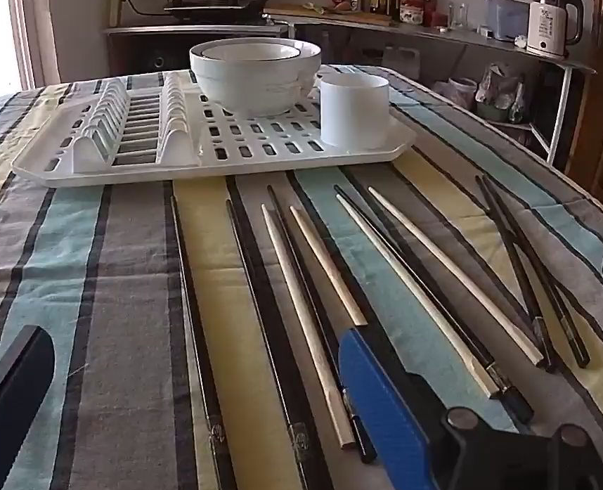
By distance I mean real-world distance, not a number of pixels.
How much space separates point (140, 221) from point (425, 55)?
5.626ft

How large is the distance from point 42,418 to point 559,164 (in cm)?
177.0

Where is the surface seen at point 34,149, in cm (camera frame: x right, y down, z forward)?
(-26.4, -9.5, 36.4)

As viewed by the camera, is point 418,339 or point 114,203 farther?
point 114,203

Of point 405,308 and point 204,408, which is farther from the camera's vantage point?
point 405,308

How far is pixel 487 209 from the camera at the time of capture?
1.157 feet

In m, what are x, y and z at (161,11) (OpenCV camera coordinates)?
(-0.605, -1.085, 1.715)

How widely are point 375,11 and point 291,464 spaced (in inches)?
70.28

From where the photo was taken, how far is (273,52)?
1.655 ft

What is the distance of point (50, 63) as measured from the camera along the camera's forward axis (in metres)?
1.24

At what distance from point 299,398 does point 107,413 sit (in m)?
0.09

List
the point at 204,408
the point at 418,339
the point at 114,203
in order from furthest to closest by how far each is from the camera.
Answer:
the point at 114,203
the point at 418,339
the point at 204,408

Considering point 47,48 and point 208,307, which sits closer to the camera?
point 208,307

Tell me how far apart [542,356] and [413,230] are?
133 mm

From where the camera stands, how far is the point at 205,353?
20.4 centimetres

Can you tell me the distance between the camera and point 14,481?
0.416 ft

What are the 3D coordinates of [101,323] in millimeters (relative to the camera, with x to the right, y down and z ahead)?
(-105, 44, 211)

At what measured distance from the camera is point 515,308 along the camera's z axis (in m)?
0.25

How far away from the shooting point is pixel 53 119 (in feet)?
1.46

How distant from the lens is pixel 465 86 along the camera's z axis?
1.57 m

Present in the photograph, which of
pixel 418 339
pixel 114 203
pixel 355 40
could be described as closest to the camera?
pixel 418 339

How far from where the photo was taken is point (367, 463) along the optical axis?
0.16 m

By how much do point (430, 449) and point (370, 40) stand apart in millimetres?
1789
